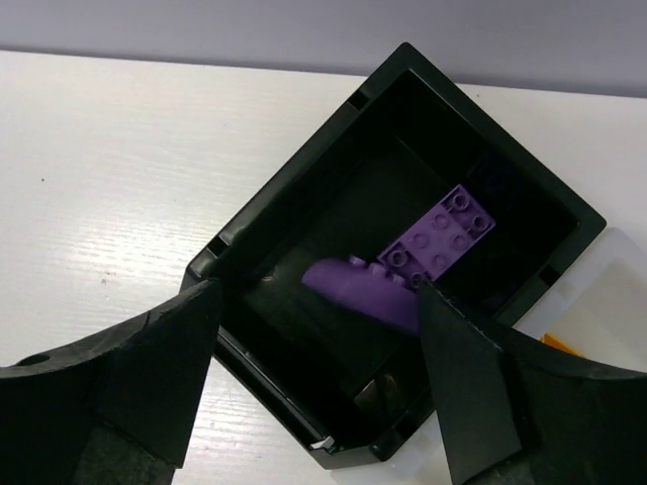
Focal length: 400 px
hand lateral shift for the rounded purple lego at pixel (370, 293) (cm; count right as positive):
2.6
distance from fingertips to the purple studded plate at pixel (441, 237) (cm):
10.4
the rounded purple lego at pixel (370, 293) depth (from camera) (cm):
21.2
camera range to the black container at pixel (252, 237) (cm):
18.4
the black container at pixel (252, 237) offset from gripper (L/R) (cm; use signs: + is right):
-3.2
